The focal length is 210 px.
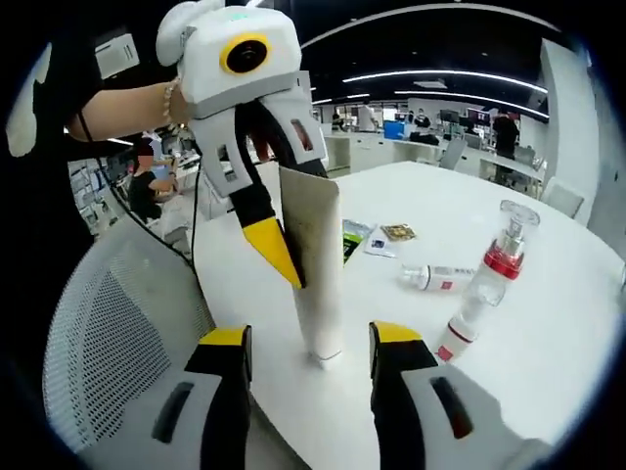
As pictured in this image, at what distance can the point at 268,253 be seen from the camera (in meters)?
0.118

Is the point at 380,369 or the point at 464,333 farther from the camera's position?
the point at 464,333

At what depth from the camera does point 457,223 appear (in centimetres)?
40.8

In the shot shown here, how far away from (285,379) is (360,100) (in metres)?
6.215

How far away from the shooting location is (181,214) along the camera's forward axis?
144.2 centimetres

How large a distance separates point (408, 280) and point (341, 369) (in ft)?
0.505

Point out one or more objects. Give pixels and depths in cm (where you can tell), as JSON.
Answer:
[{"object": "green packet", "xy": [350, 237], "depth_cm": 40.3}, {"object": "white table", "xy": [548, 294]}, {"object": "white tube", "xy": [315, 264], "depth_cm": 11.6}]

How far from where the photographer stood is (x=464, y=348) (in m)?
0.108

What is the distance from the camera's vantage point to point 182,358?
17.9 cm

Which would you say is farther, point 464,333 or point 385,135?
point 385,135

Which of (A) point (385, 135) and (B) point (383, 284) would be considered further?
(A) point (385, 135)

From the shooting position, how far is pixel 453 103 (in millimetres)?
3760

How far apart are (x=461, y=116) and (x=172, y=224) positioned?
6.035m

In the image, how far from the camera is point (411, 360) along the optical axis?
0.067m

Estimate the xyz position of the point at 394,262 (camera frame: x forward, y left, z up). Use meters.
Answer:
(0.323, -0.140, -0.045)

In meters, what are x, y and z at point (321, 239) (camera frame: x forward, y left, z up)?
(0.105, -0.005, -0.002)

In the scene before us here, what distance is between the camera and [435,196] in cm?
57.1

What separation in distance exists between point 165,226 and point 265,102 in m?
1.590
